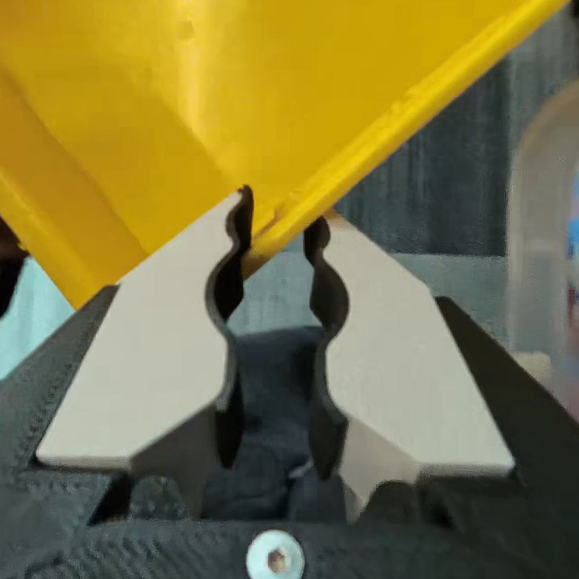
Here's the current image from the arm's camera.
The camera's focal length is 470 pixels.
Would you say point (450, 215) is behind point (242, 83), depth-wise, from the camera's view?
Yes.
Estimate, in the real 3D scene, the distance from point (189, 302) to point (450, 215). Answer in mm.
1124 mm.
How far away does point (577, 338) sit from the point where this was shot, in mm?
344 mm.
the depth at point (382, 59), in mm?
188 mm.
What depth does the camera see point (416, 223) at, in mm?
1159 mm.
